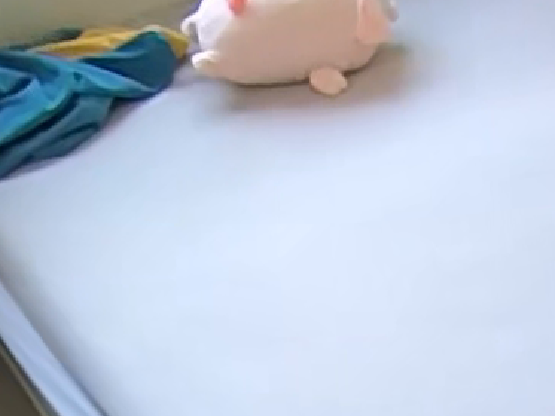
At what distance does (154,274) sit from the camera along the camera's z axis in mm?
1609

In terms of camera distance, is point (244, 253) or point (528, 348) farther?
point (244, 253)

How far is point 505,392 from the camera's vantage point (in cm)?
126.9

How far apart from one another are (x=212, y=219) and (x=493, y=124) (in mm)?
538

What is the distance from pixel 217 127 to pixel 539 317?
74.0 cm

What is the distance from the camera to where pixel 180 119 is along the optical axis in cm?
190.6

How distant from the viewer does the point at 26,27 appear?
242.7cm

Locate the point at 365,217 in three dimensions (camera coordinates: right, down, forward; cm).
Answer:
(14.0, 1.6, 168.6)

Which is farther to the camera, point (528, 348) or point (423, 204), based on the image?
point (423, 204)

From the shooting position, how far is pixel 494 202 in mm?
1685

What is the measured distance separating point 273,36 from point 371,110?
0.21 meters

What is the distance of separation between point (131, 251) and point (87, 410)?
0.38m

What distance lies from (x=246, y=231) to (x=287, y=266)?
0.13 m

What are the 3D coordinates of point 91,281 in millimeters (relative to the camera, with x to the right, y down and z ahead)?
(-278, 112, 1608)

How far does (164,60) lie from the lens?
2.00m

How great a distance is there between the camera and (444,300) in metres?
1.46

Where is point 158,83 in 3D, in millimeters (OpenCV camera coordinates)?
(-217, -226, 1988)

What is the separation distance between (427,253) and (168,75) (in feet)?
2.19

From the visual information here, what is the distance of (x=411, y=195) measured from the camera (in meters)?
1.72

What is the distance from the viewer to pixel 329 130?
6.113 feet
